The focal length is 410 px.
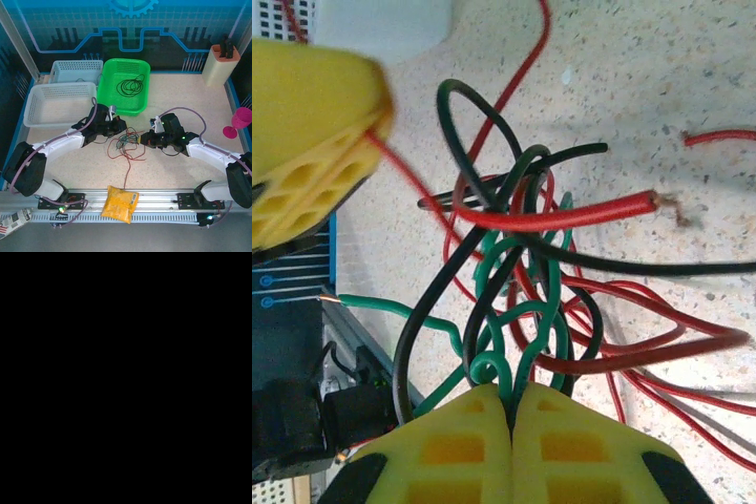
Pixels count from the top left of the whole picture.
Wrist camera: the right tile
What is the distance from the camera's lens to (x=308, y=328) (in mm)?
712

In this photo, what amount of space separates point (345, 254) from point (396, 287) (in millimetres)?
187

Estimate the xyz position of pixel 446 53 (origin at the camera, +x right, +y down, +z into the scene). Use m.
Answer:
(-0.047, -0.159, 0.329)

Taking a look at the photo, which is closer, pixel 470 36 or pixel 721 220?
pixel 721 220

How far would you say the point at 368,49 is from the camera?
0.281 metres

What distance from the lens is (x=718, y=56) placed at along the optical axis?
16.0 cm

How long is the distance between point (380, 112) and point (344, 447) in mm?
401

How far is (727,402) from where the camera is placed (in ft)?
0.535

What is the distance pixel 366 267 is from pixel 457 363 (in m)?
0.229

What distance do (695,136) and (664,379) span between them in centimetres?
10.8

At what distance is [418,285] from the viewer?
39.5 centimetres

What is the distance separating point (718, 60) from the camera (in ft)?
0.525

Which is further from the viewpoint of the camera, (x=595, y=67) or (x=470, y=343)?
(x=595, y=67)

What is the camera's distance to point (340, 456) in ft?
1.397

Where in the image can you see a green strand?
(554, 289)

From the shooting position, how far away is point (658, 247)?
0.612ft

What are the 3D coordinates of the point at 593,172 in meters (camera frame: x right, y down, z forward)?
(0.047, -0.041, 0.214)
